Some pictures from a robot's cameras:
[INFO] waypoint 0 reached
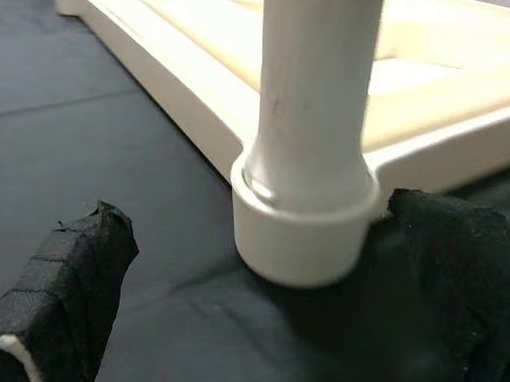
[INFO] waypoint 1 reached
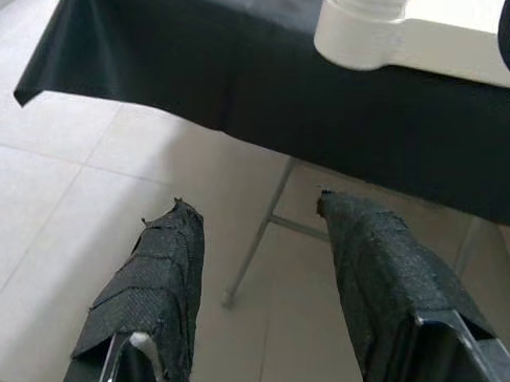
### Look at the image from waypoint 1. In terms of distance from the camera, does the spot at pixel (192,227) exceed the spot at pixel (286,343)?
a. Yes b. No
b

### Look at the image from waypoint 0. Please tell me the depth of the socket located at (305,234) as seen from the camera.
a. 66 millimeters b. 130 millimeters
b

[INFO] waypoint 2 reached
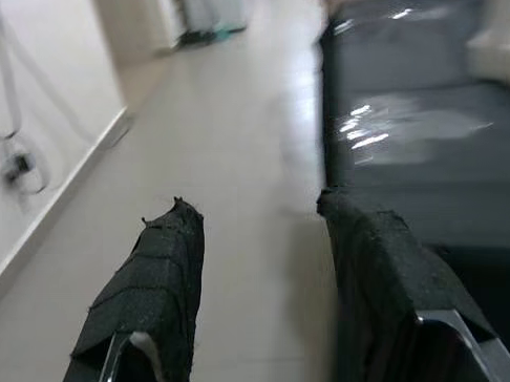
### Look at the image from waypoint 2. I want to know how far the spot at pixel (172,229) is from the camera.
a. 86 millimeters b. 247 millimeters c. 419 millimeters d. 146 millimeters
a

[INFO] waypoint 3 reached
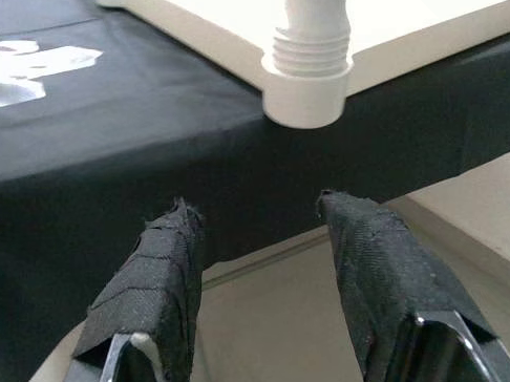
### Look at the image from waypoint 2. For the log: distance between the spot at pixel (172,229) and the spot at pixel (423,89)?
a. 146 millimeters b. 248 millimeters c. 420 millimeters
c

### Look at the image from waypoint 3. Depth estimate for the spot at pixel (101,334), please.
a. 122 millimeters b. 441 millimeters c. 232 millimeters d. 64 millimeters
d

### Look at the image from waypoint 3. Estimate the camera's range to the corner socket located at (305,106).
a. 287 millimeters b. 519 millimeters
a

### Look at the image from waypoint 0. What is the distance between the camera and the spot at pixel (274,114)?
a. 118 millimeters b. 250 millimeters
a

